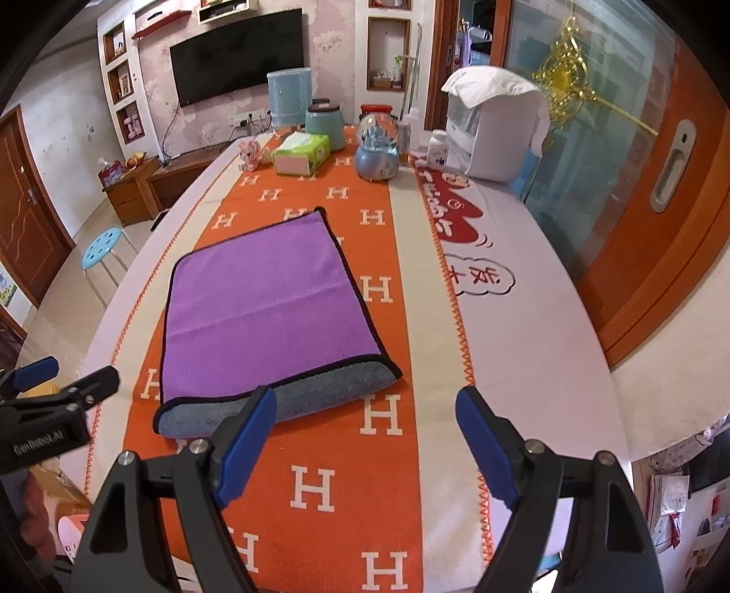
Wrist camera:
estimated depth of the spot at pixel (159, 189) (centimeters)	175
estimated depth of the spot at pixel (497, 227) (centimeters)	49
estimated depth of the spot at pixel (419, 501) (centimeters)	23
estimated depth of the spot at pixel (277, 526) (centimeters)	21
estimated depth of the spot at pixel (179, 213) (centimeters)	52
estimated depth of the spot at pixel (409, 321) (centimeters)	36
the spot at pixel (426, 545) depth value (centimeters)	20
